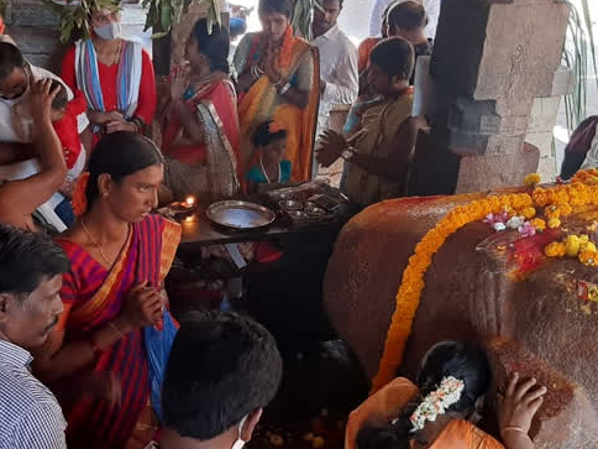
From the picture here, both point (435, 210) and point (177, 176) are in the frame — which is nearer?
point (435, 210)

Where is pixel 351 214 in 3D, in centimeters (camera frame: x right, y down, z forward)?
(30, -6, 440)

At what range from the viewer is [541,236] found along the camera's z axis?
10.3 feet

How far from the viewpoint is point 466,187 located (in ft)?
14.2

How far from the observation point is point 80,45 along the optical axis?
16.6 ft

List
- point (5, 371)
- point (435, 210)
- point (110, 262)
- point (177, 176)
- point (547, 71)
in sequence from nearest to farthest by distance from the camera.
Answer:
point (5, 371) → point (110, 262) → point (435, 210) → point (547, 71) → point (177, 176)

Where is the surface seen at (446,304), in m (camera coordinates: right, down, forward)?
(0.60, 0.33, 3.11)

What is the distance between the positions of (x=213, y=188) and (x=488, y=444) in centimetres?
322

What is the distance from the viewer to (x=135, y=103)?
5.21m

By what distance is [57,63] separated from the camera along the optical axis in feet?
19.2

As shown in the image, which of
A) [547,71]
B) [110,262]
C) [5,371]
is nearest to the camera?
[5,371]

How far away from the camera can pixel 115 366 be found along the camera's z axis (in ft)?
9.52

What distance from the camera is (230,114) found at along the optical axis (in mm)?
5316

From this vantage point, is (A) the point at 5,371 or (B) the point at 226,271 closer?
(A) the point at 5,371

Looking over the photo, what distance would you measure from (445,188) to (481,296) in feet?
4.95

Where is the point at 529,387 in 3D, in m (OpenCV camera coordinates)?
(0.79, 0.56, 2.63)

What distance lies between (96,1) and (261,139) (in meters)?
2.49

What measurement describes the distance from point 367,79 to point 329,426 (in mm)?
2355

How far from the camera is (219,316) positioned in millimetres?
1788

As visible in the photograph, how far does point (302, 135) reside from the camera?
577 cm

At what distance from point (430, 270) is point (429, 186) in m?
1.33

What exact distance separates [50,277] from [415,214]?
1.97 metres

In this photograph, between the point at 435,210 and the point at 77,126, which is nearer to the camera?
the point at 435,210
